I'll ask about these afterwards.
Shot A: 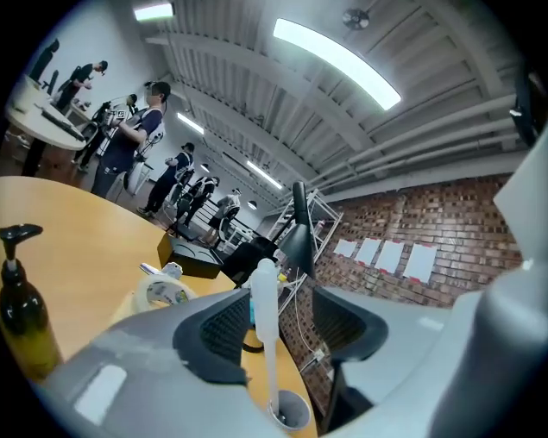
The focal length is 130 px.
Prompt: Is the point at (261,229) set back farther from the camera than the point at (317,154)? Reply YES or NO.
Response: YES

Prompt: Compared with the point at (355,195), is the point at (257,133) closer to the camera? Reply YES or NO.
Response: NO

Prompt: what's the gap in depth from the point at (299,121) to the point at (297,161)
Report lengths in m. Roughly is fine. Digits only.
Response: 0.9

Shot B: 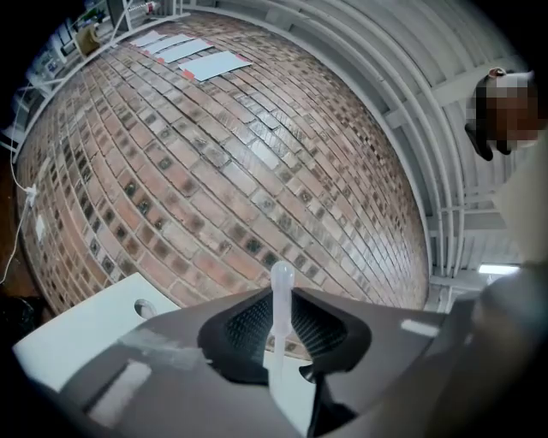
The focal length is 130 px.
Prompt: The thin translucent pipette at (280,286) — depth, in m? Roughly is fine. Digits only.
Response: 0.1

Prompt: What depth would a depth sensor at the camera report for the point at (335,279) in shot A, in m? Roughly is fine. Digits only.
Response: 1.3

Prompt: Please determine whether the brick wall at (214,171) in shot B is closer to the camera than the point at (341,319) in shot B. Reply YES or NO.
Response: NO

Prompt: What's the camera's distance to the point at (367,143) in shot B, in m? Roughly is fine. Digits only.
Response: 0.6

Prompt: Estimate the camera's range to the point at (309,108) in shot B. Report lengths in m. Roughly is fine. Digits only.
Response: 0.5

